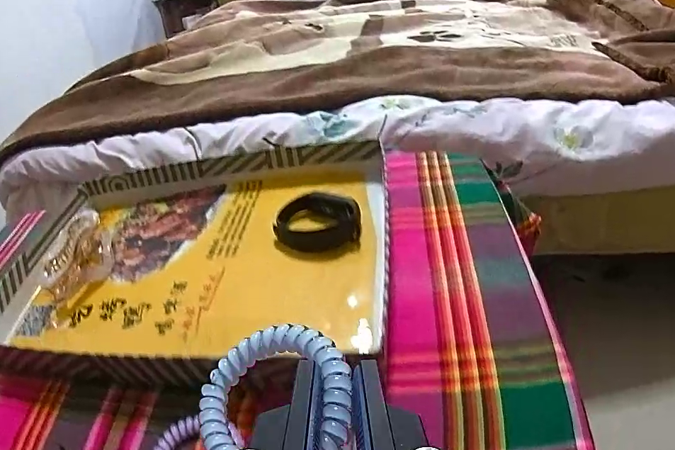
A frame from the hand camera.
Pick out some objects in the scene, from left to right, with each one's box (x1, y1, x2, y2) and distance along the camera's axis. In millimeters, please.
- clear plastic hair clip: [40, 208, 114, 327]; 313 mm
- black corded bracelet: [273, 192, 361, 254]; 330 mm

